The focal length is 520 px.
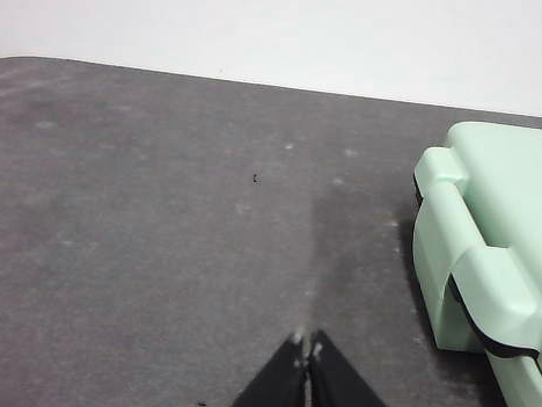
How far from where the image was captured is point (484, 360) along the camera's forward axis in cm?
29.4

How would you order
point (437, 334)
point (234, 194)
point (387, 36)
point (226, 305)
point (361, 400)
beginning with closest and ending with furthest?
1. point (361, 400)
2. point (437, 334)
3. point (226, 305)
4. point (234, 194)
5. point (387, 36)

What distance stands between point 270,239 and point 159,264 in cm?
8.2

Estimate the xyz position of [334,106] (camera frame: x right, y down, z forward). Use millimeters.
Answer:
(79, -122, 659)

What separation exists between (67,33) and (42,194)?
1.147 feet

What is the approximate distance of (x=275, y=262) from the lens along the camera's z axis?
0.361m

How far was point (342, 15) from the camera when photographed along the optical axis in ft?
2.169

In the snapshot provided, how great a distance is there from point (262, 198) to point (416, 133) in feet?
0.825

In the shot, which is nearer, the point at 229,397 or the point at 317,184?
the point at 229,397

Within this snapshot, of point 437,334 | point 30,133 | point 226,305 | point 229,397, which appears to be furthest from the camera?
point 30,133

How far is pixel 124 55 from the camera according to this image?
27.47 inches

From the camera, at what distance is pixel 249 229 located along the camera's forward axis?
39.6 cm

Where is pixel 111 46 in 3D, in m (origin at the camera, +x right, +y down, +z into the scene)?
(-0.200, -0.198, 0.693)

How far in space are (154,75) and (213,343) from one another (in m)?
0.485

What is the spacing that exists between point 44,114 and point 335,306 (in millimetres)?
382

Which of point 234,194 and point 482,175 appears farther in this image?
point 234,194

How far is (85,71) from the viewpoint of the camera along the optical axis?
0.689 m

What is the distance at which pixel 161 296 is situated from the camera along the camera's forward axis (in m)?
0.322

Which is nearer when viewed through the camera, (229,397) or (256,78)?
(229,397)

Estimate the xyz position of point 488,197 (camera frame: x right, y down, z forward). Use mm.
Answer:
(123, -3, 292)

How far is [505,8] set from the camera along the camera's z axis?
25.44 inches

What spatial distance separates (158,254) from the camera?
0.359 m

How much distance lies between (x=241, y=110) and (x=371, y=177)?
198 mm
